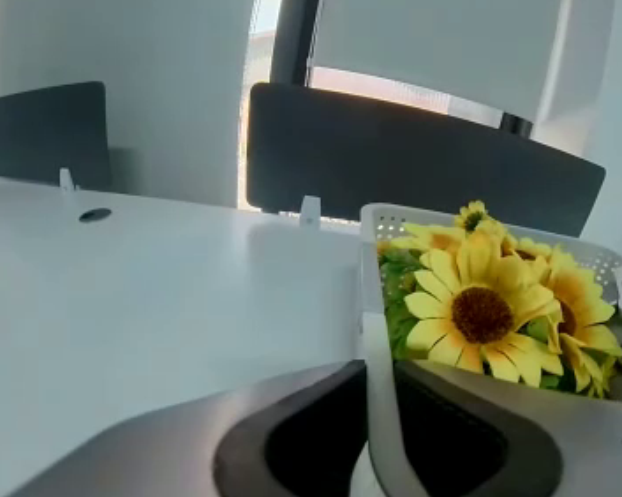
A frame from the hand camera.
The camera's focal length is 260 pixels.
Query: I'm trying to tell which is farther from the camera, point (263, 175) or point (499, 263).
Result: Point (263, 175)
Query: Say the depth of point (562, 166). Report lengths in inches.
Result: Roughly 14.8 in
Query: distance camera point (374, 305)
Report lengths in inches.
Result: Roughly 5.0 in
Query: Tell me the distance between the camera and point (275, 219). Report lengths in inches.
Result: Roughly 20.8 in
Query: For this image, determine the depth of point (381, 18). Report lengths in inches.
Result: Roughly 20.2 in
Query: Please determine how far apart point (263, 175) and point (562, 166) are. Report lengths in inches.
Result: Roughly 24.1 in
